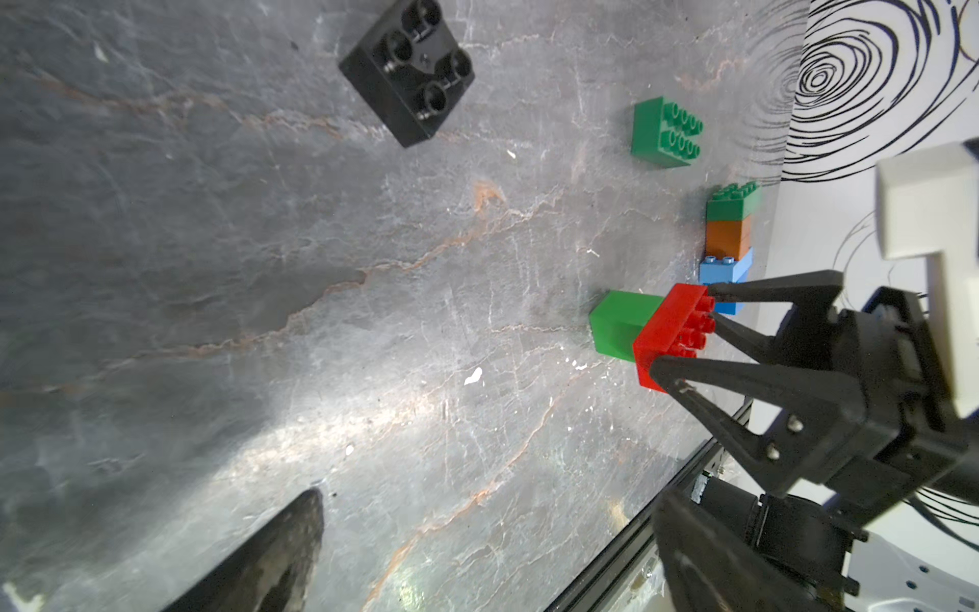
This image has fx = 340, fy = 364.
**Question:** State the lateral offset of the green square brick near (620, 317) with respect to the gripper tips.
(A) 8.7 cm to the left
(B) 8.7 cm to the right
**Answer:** (B) 8.7 cm to the right

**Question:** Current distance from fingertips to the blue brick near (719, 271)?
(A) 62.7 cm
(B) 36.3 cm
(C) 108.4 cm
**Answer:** (B) 36.3 cm

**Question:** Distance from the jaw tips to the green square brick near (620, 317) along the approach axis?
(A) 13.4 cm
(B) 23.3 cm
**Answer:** (A) 13.4 cm

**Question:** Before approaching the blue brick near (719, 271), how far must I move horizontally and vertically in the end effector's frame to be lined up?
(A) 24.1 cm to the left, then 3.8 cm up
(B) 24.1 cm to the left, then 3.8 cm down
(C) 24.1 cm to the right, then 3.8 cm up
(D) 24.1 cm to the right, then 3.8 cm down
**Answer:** (D) 24.1 cm to the right, then 3.8 cm down

